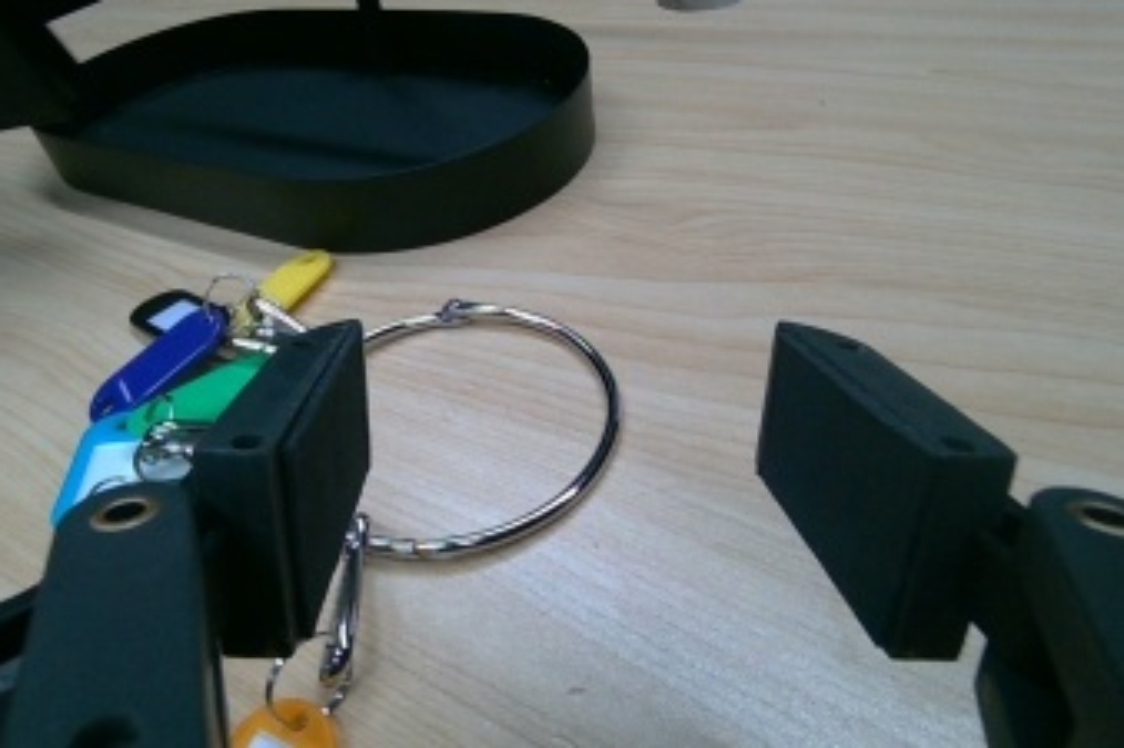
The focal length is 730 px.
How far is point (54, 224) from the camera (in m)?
0.311
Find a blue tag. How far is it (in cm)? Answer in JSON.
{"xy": [187, 340], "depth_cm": 21.4}
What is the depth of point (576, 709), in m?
0.131
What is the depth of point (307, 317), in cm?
23.4
